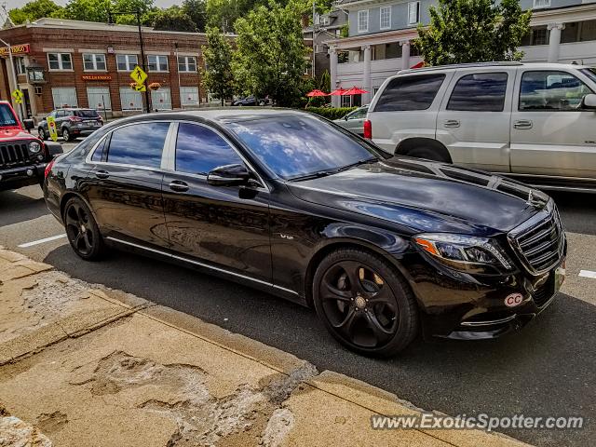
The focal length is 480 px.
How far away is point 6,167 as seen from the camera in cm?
852

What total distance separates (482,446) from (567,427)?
52 cm

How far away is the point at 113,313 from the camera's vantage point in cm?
395

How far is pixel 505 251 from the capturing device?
9.37 ft

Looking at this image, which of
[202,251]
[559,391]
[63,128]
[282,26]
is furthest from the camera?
[282,26]

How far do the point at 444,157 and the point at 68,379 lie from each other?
18.9 ft

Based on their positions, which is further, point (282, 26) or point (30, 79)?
point (30, 79)

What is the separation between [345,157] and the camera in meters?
4.18

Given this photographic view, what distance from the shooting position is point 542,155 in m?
6.46

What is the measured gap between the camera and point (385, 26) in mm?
35438

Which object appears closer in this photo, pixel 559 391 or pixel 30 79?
pixel 559 391

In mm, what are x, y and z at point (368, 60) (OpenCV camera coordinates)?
(5154, -11981, 35438)

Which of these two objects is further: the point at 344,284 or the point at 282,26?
the point at 282,26

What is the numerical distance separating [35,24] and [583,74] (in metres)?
50.0

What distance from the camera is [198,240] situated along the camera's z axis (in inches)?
161

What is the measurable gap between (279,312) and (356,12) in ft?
122

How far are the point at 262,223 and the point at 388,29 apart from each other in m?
35.3

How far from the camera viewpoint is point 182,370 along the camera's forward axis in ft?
10.2

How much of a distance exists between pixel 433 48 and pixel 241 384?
2284 cm

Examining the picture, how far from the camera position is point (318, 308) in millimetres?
3367

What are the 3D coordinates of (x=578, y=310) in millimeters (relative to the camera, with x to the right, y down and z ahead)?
(2159, 669, 3717)

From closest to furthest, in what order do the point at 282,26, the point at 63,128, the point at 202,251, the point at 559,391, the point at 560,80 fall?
1. the point at 559,391
2. the point at 202,251
3. the point at 560,80
4. the point at 63,128
5. the point at 282,26

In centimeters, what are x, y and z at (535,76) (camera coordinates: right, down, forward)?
(317, -196, 646)
